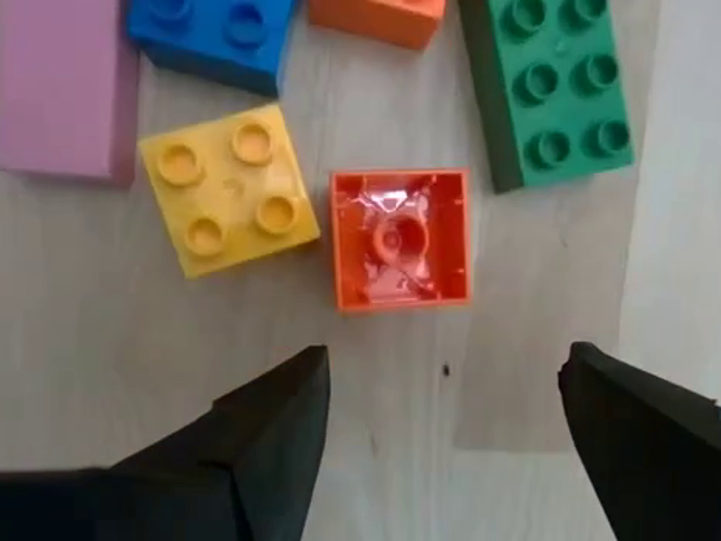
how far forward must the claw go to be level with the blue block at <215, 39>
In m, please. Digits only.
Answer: 0.025
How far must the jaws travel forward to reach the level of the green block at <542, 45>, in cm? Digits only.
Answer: 4.0
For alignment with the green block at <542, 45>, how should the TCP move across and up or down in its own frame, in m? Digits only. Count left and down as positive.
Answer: -0.025, -0.067
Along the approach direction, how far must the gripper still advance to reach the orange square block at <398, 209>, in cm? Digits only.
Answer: 2.0
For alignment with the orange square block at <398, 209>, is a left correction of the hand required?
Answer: yes
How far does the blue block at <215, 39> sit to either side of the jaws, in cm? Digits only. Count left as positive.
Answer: 5.0
